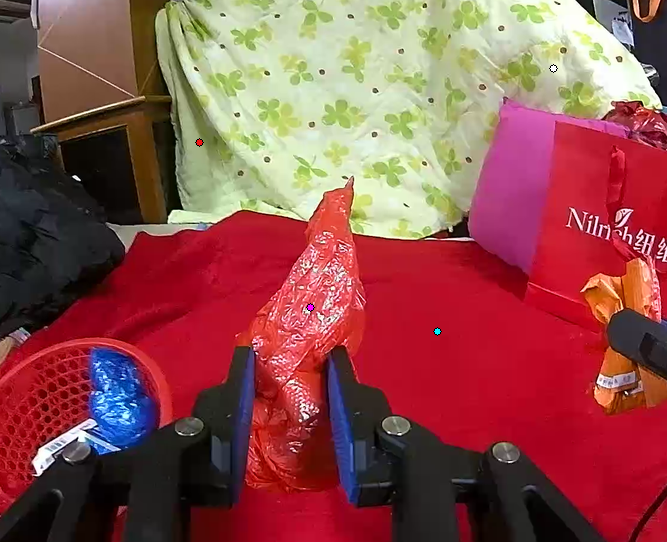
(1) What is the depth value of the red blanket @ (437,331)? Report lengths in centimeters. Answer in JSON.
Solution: {"value_cm": 58.0}
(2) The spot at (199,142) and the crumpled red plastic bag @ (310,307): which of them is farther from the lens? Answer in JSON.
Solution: {"value": "spot at (199,142)"}
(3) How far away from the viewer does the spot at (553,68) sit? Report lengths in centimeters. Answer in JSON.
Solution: {"value_cm": 67.0}
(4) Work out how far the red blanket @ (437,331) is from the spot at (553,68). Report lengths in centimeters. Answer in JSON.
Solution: {"value_cm": 69.3}
